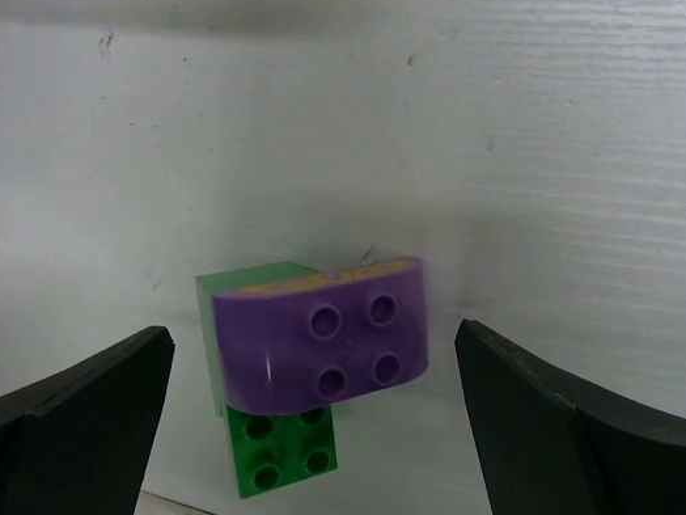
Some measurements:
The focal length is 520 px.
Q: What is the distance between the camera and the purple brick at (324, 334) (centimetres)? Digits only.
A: 13.0
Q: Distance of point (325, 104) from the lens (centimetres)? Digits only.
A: 16.0
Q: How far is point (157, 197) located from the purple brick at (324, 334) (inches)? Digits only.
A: 3.7
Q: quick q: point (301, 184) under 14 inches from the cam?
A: yes
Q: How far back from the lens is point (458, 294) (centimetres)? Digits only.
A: 15.9
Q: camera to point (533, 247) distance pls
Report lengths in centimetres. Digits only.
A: 15.0
